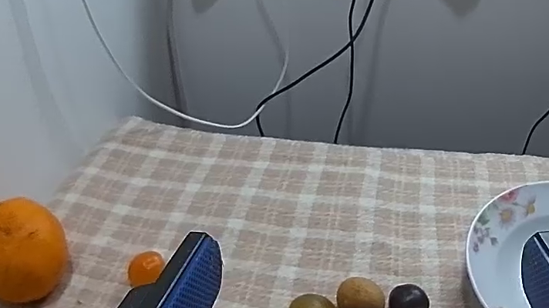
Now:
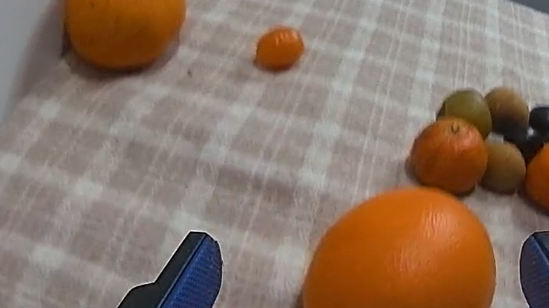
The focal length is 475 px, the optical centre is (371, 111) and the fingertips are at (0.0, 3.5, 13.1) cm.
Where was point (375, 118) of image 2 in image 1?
out of view
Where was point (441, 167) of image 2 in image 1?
out of view
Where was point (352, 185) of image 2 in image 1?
out of view
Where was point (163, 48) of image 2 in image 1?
[56, 281]
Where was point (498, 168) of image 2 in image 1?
out of view
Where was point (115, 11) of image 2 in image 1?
[3, 262]
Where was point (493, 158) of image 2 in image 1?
out of view
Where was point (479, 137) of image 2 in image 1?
out of view
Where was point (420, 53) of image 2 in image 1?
[286, 246]
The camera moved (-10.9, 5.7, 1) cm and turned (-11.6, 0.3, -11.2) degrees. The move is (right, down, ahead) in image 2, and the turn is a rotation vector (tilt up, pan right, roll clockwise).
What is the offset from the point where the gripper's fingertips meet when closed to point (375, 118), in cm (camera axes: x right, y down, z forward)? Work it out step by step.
Match in image 1: out of view, so can't triangulate
Depth ≈ 26.7 cm
Right of the camera = (x − centre x) × depth / focal length = (375 − 371) × 26.7 / 475 = 0.2 cm
Down from the camera = (y − centre y) × depth / focal length = (118 − 111) × 26.7 / 475 = 0.4 cm
Offset = (right, down, depth) − fingertips = (0.2, 0.4, 26.7) − (0.0, 3.5, 13.1) = (0.2, -3.1, 13.6) cm
Would the fingertips close on that exact spot? no
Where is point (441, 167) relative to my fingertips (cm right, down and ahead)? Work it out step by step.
Match in image 1: out of view, so can't triangulate
Depth ≈ 22.7 cm
Right of the camera = (x − centre x) × depth / focal length = (441 − 371) × 22.7 / 475 = 3.3 cm
Down from the camera = (y − centre y) × depth / focal length = (167 − 111) × 22.7 / 475 = 2.7 cm
Offset = (right, down, depth) − fingertips = (3.3, 2.7, 22.7) − (0.0, 3.5, 13.1) = (3.3, -0.8, 9.6) cm
Would the fingertips close on that exact spot? no
